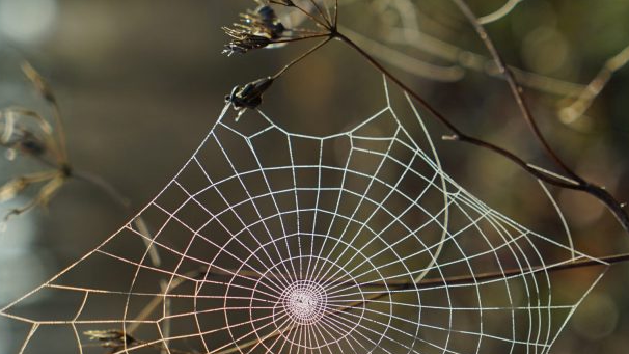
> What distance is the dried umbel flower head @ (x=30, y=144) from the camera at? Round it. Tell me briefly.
Around 33 centimeters.
